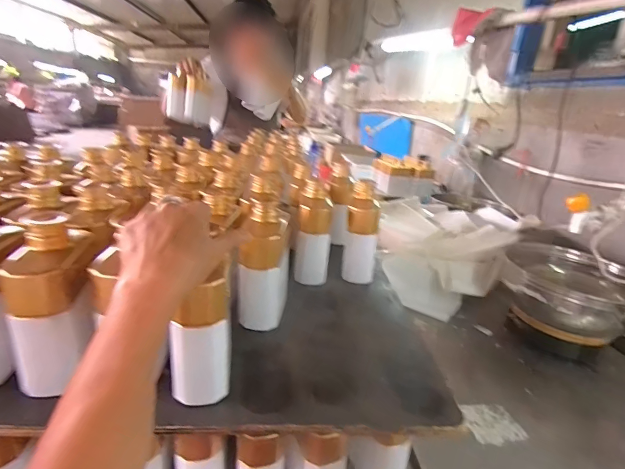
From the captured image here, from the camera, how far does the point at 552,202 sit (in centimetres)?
114.4

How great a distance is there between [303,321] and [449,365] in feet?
1.463

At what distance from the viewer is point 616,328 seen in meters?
0.785

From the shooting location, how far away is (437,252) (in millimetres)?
983

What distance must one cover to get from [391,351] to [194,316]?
262 mm

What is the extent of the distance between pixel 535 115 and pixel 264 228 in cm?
125.3

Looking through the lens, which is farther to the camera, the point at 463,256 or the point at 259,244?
the point at 463,256

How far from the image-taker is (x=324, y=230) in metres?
0.610

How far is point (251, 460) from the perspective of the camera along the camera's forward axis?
0.418 meters

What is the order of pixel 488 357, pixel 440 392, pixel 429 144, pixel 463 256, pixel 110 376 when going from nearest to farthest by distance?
pixel 110 376, pixel 440 392, pixel 488 357, pixel 463 256, pixel 429 144

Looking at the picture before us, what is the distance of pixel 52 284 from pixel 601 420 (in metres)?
0.930

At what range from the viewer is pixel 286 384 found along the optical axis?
422 millimetres

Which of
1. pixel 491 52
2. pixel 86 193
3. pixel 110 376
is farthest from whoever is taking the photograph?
pixel 491 52

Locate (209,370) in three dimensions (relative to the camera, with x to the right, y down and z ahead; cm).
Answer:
(-10.0, 13.2, 36.8)

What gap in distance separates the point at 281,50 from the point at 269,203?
4.068 ft

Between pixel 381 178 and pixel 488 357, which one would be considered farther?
pixel 381 178

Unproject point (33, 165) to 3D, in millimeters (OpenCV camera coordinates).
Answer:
(-433, -108, 589)

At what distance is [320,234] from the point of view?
0.608 metres

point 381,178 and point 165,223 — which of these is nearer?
point 165,223

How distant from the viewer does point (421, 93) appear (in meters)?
2.293

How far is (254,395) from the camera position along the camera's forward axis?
1.303 ft

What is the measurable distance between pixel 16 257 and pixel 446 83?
6.822ft

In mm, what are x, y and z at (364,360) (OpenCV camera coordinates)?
(65, 156, 469)
